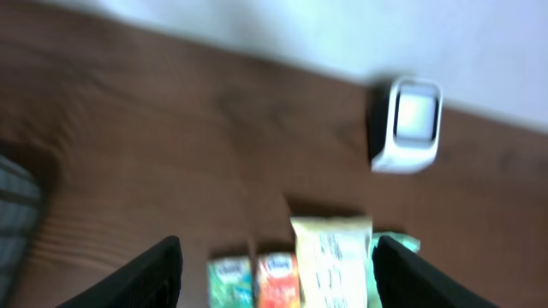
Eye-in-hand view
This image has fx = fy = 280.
To approach the white barcode scanner, should a gripper at the image's centre head right or left in the picture? right
If you stood facing the lens, would the green packet at [229, 270] be on your right compared to the white barcode scanner? yes
If you pan a magnifier upward starting at the photo's bottom edge, which of the green packet at [229, 270] or the white barcode scanner does it pass over first? the green packet
